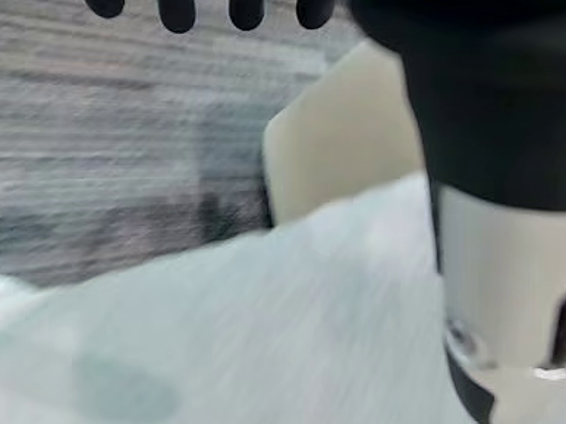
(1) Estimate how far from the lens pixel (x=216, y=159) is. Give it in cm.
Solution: 69.2 cm from the camera.
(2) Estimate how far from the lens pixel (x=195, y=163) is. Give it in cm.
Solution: 67.2 cm from the camera.
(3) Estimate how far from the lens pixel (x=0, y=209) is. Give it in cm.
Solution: 51.8 cm from the camera.
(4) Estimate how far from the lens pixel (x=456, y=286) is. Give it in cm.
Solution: 7.9 cm from the camera.
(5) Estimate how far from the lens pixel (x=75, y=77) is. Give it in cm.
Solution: 58.5 cm from the camera.
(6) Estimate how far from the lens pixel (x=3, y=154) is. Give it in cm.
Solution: 52.6 cm from the camera.
